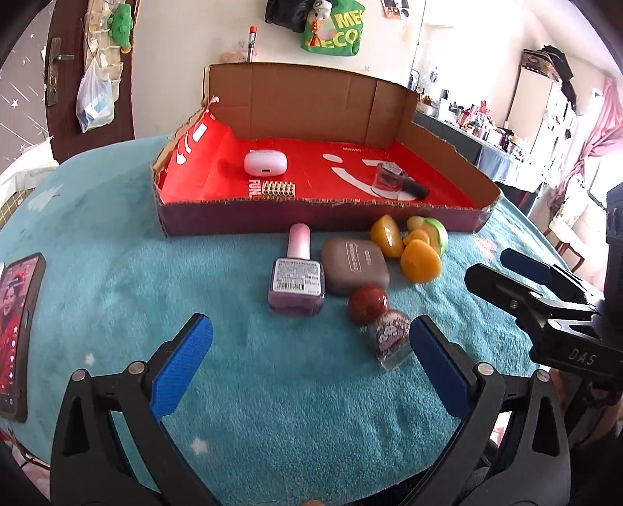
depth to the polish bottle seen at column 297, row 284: 14.3cm
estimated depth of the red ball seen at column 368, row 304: 13.8cm
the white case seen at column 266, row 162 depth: 25.6cm
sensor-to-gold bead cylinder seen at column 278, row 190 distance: 21.1cm
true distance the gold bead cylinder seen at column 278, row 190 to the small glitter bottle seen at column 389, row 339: 15.4cm
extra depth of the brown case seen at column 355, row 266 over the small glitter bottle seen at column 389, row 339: 4.5cm
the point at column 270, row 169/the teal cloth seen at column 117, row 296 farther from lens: the point at column 270, row 169
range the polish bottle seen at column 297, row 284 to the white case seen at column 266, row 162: 16.8cm
